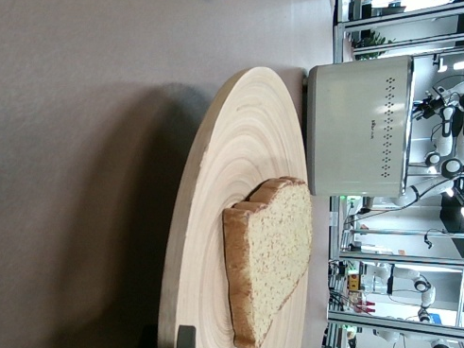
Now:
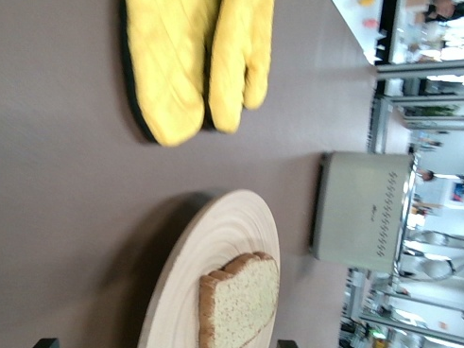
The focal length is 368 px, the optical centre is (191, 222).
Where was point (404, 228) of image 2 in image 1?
[409, 141]
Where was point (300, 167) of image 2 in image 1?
[288, 83]
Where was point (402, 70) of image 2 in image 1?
out of view
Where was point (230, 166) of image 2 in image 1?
[225, 60]
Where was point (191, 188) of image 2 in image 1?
[184, 82]
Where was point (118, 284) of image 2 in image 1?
[101, 235]
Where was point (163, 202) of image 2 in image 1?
[150, 97]
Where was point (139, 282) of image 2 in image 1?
[134, 230]
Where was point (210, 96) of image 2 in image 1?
out of view
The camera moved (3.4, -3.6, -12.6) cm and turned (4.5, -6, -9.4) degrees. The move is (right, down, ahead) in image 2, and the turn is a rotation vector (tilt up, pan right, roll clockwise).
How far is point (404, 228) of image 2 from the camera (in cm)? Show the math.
Same point in image 1: (409, 141)
Lens distortion: small
Without the rotation = (409, 141) rotated by (-4.5, 6, 9.4) degrees = (471, 208)
Shift in x = 471 - 404 = 67 px
Pixels from centre = 471 - 191 = 280 px
Depth = (focal length * move right - pixels from centre * move ahead) / shift = (368 * 3.4 - 280 * (-12.6)) / 67 = (1251.2 - (-3528)) / 67 = 4779.2 / 67 = 71.3 cm
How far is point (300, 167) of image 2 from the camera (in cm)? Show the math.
Same point in image 1: (288, 83)
Lens distortion: small
Without the rotation = (288, 83) rotated by (-4.5, 6, 9.4) degrees = (347, 131)
Shift in x = 347 - 300 = 47 px
Pixels from centre = 347 - 191 = 156 px
Depth = (focal length * move right - pixels from centre * move ahead) / shift = (368 * 3.4 - 156 * (-12.6)) / 47 = (1251.2 - (-1965.6)) / 47 = 3216.8 / 47 = 68.4 cm
